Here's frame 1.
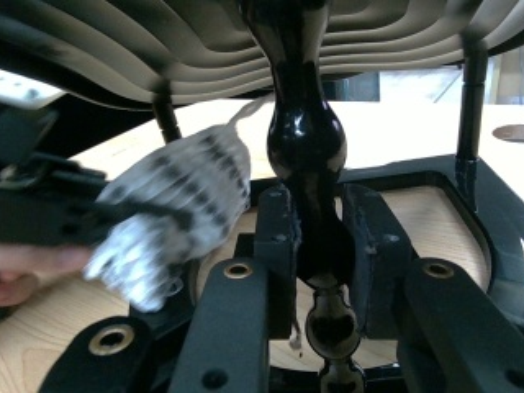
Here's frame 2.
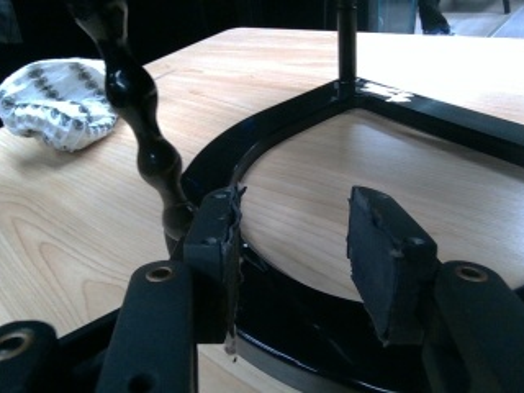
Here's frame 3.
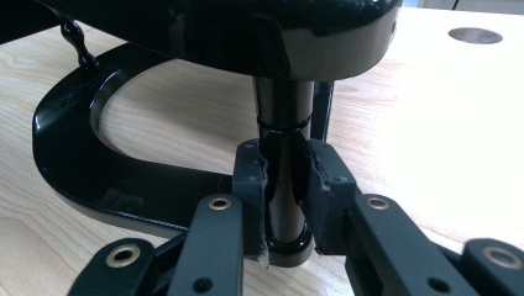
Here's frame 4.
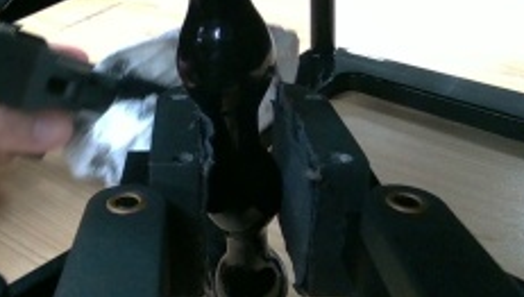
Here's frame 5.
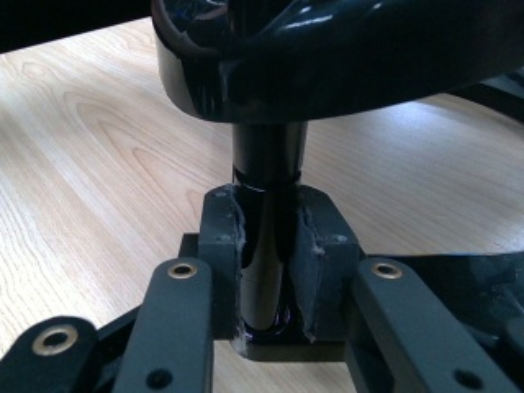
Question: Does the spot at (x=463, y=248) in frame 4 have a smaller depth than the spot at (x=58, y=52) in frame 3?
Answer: yes

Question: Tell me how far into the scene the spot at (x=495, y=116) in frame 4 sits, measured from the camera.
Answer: about 28.8 cm

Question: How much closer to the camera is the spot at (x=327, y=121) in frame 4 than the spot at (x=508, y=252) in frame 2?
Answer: 8.2 cm

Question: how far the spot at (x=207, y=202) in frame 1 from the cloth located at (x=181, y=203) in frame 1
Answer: about 1.7 cm

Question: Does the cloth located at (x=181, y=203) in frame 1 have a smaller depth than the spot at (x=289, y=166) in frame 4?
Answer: no

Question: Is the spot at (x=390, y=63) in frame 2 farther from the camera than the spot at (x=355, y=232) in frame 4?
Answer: yes

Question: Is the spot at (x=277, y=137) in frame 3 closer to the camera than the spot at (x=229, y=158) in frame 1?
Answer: yes

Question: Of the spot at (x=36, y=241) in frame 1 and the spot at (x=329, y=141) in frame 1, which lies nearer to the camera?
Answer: the spot at (x=329, y=141) in frame 1

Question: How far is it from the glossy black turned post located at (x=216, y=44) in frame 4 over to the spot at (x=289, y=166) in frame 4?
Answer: about 2.8 cm

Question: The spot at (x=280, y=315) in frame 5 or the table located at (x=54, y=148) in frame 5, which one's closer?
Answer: the spot at (x=280, y=315) in frame 5

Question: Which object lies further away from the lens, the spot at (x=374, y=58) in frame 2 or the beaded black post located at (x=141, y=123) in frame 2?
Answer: the spot at (x=374, y=58) in frame 2

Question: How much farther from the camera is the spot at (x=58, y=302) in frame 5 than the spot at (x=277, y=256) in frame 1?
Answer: 6.5 cm

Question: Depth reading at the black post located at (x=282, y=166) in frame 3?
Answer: about 8.5 cm

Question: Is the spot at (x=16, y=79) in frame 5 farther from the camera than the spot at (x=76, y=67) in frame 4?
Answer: yes

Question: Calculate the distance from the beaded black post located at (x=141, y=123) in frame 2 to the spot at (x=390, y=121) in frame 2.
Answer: about 22.8 cm

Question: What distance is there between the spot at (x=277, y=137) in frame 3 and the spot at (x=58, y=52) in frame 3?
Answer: about 38.5 cm

